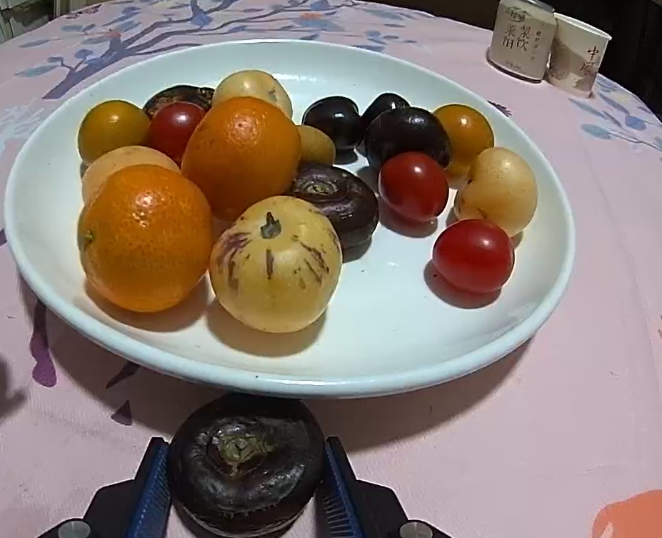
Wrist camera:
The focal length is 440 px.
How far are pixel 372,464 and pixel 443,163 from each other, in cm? Around 13.5 cm
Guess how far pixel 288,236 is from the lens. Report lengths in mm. Around 124 mm
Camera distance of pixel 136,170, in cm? Around 12.4 cm
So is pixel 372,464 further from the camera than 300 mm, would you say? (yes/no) No
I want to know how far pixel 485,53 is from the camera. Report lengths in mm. Around 448 mm
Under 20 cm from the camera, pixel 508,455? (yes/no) Yes
